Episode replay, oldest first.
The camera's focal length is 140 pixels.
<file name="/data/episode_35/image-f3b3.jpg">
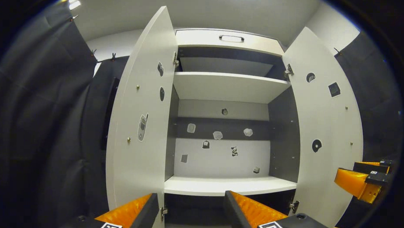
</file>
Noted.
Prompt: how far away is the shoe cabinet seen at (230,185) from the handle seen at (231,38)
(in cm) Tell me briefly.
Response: Estimated: 68.8 cm.

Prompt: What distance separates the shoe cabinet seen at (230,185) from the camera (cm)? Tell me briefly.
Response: About 43.2 cm from the camera.

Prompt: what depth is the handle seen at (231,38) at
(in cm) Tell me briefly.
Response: Its depth is about 54.5 cm.

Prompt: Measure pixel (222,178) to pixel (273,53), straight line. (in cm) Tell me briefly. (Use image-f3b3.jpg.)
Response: I get 68.8 cm.

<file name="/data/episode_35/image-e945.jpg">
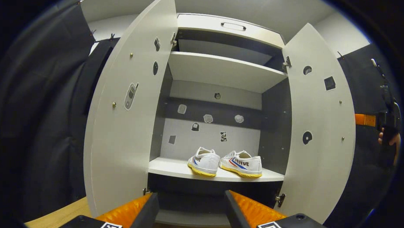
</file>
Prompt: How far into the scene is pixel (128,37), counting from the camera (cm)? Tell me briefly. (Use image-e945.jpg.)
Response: Pixel (128,37) sits about 16.7 cm away.

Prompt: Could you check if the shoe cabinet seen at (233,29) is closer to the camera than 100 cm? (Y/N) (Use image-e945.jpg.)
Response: Y.

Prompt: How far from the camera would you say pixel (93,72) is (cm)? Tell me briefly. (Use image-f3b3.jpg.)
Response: About 85.5 cm from the camera.

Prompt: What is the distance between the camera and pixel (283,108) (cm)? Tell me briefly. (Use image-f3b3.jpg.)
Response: The depth is 53.1 cm.

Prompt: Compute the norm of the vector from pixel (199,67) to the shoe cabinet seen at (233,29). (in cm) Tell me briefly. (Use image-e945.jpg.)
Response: My estimate is 26.1 cm.

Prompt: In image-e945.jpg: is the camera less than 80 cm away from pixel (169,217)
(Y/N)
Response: Y.

